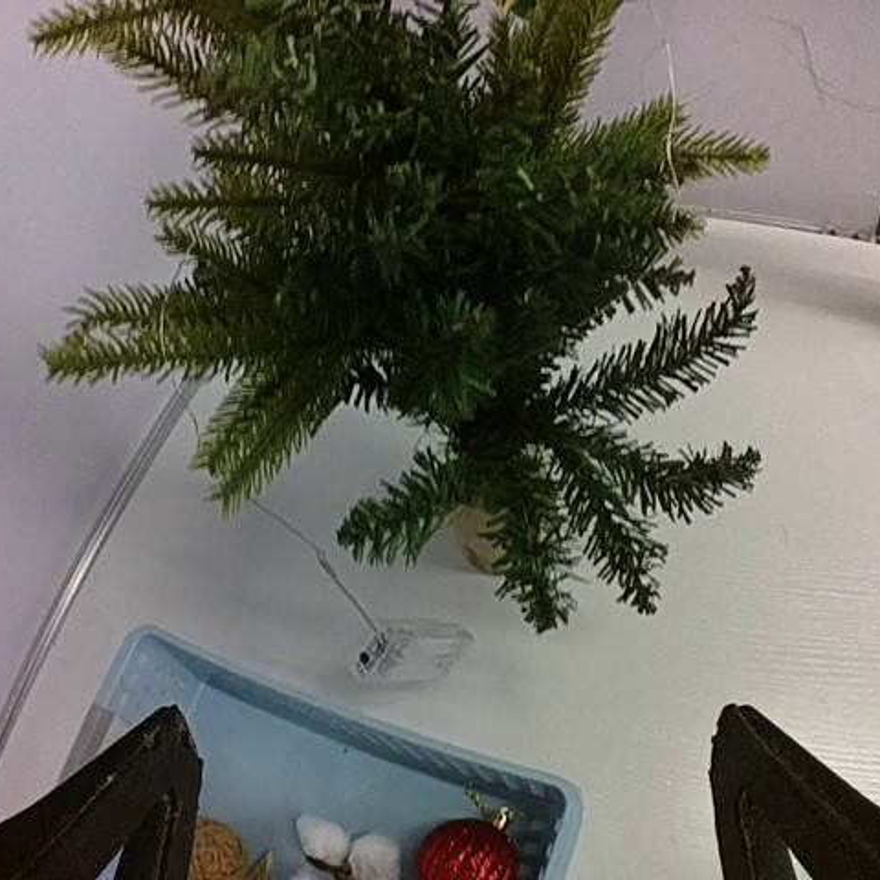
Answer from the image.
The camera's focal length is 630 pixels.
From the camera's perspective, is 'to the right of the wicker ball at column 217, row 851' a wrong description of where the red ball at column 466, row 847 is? No
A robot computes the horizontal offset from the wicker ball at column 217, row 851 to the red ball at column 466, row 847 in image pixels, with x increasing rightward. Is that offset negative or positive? Positive
